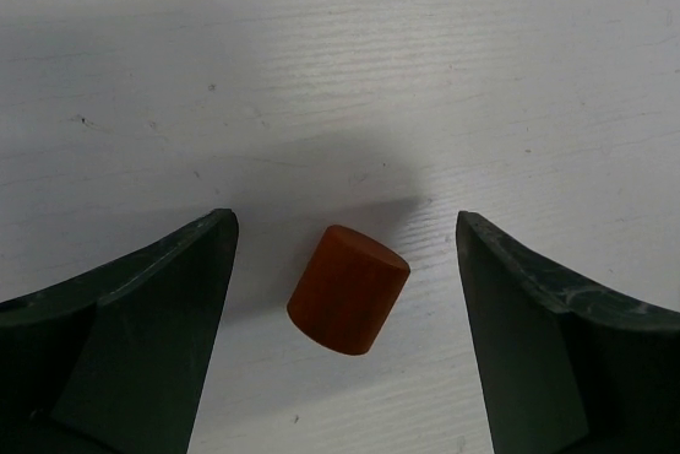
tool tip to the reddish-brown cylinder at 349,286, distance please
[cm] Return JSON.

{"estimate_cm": 2.0}

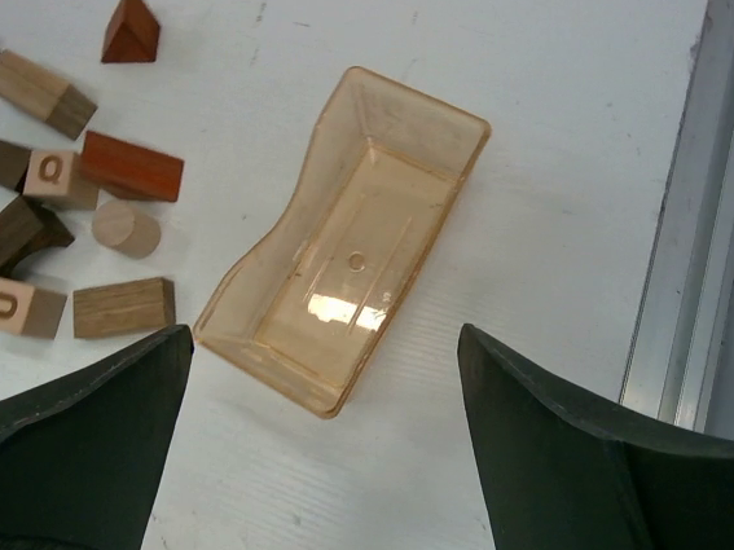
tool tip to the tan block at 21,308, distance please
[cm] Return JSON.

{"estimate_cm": 23.4}

